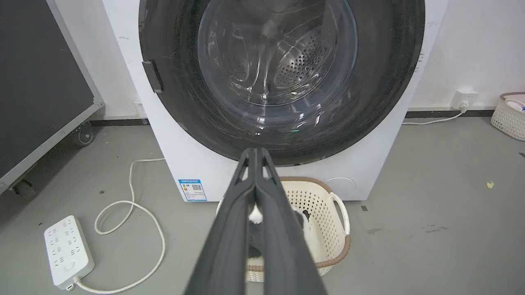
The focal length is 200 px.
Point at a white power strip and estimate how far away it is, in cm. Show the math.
Location: (71, 263)
Edges: (49, 260), (87, 246)
Size in the image = √((87 − 49)² + (260 − 246)²) = 40 px
Physical size ≈ 11.2 cm
Depth = focal length × physical size ÷ size in the image = 200 × 11.2 ÷ 40 = 56.0 cm
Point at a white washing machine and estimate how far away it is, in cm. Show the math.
Location: (285, 76)
Edges: (141, 100), (410, 100)
Size in the image = 410 − 141 = 269 px
Physical size ≈ 59.4 cm
Depth = focal length × physical size ÷ size in the image = 200 × 59.4 ÷ 269 = 44.2 cm
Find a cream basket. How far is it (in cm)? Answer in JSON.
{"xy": [310, 196], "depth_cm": 58.1}
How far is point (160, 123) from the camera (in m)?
0.48
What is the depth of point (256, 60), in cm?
42.2
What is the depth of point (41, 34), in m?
0.73
